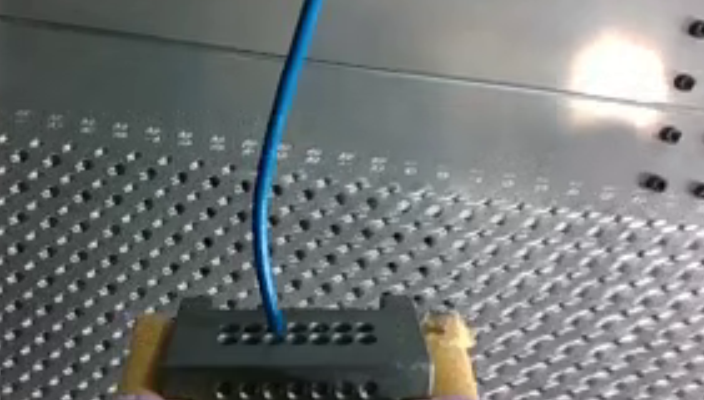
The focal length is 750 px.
**Looking at this photo, what's the depth of the spot at pixel <280, 38> in centimeters? Digits only.**
44.3

**Is the spot at pixel <545, 371> less than 100 centimetres from the camera?**
yes

**how far between the spot at pixel <545, 371> and the spot at pixel <460, 83>
(in centimeters) Digits only.**
19.7

**camera to the spot at pixel <23, 166> distance pls
(in centimeters) Digits only.**
45.5

